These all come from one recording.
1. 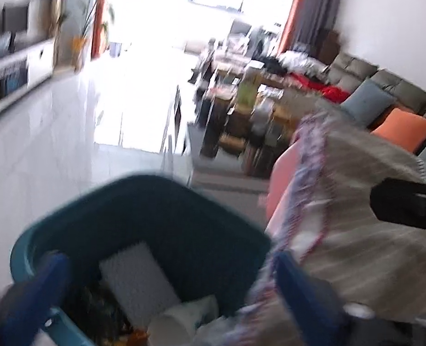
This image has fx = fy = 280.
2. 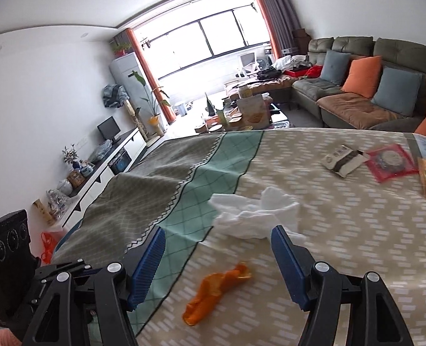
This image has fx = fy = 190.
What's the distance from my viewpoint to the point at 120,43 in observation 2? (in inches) 110.5 in
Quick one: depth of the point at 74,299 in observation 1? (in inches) 10.1 in
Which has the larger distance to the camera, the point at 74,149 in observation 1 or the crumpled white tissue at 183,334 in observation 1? the point at 74,149 in observation 1
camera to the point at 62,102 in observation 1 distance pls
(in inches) 76.7 in
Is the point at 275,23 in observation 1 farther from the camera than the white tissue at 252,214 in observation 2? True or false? true
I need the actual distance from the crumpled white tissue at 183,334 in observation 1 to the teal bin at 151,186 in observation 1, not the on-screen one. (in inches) 6.3 in
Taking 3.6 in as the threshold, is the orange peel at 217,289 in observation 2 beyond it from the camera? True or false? true
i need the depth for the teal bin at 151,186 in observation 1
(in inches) 11.6 in
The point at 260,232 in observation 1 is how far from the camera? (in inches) 10.3 in
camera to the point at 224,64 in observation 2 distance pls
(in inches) 164.4 in
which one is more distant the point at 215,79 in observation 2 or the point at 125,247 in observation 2 the point at 215,79 in observation 2
